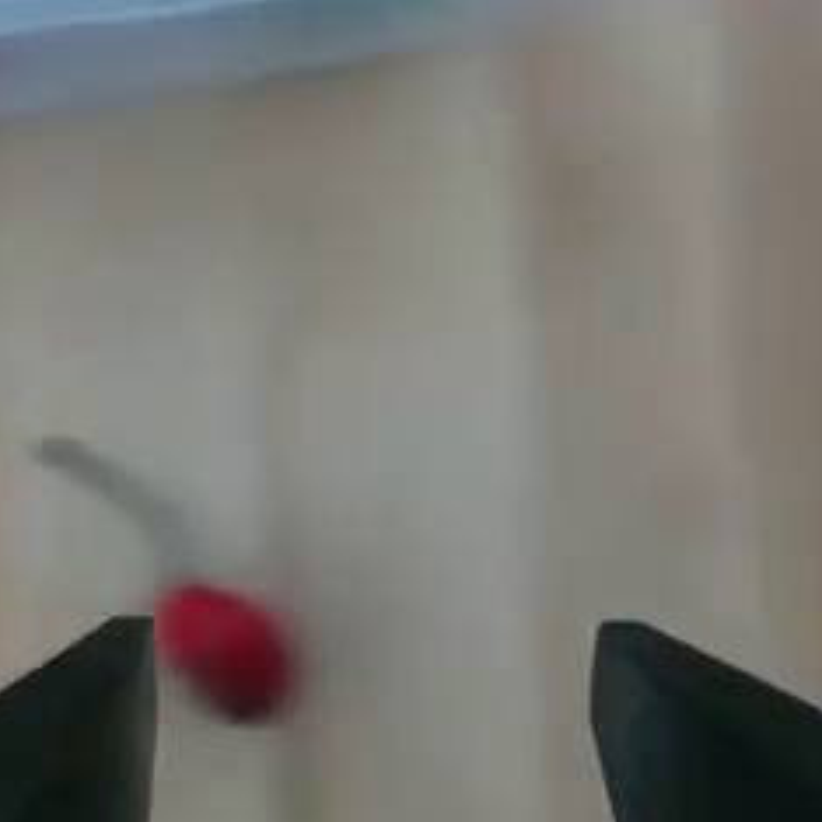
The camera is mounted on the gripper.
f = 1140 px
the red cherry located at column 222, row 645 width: 15 mm.
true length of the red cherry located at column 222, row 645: 25 mm.
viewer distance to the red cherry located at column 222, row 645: 168 mm.
